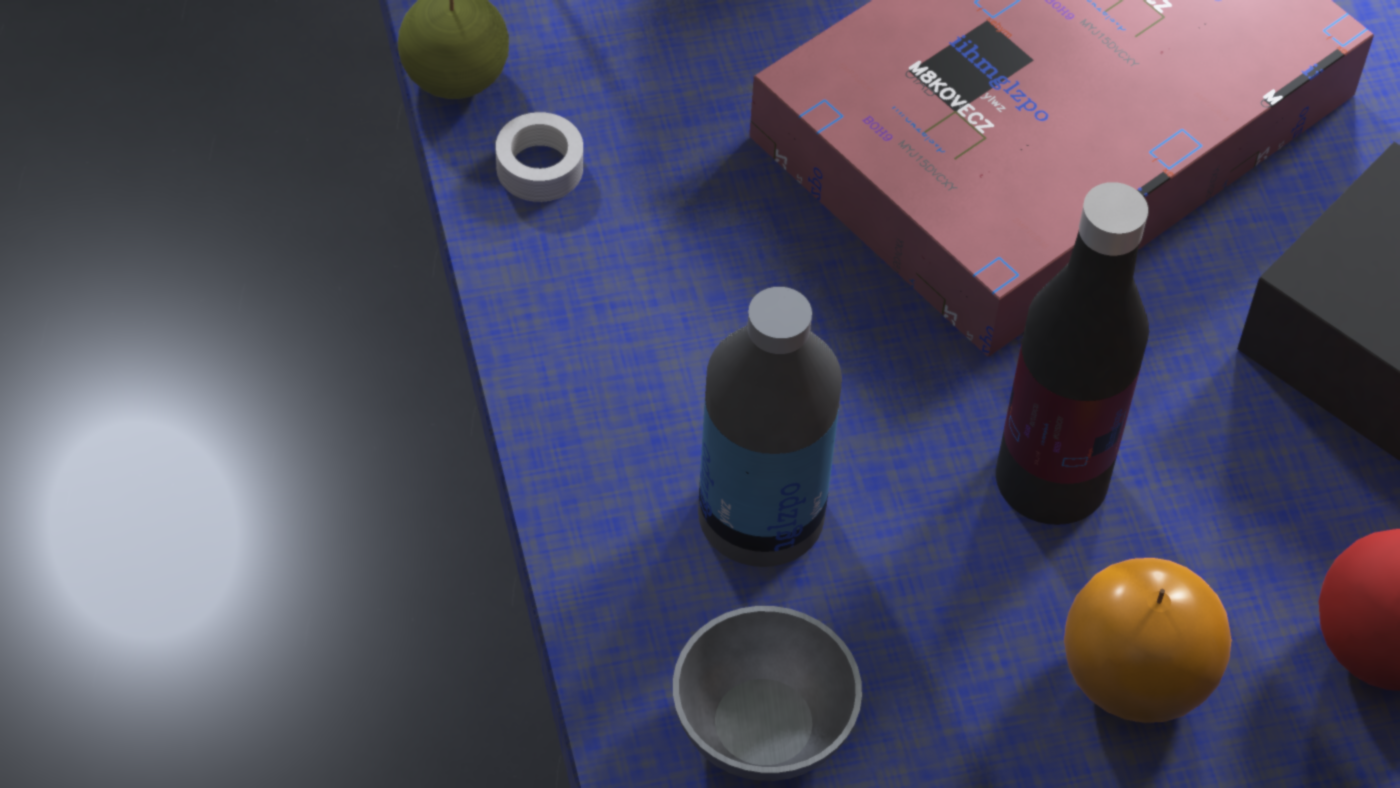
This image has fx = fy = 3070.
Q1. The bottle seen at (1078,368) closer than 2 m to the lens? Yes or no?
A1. Yes.

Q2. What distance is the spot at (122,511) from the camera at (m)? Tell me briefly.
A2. From the lens, the spot at (122,511) is about 2.47 m away.

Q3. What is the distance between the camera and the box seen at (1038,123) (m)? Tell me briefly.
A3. The depth of the box seen at (1038,123) is 1.68 m.

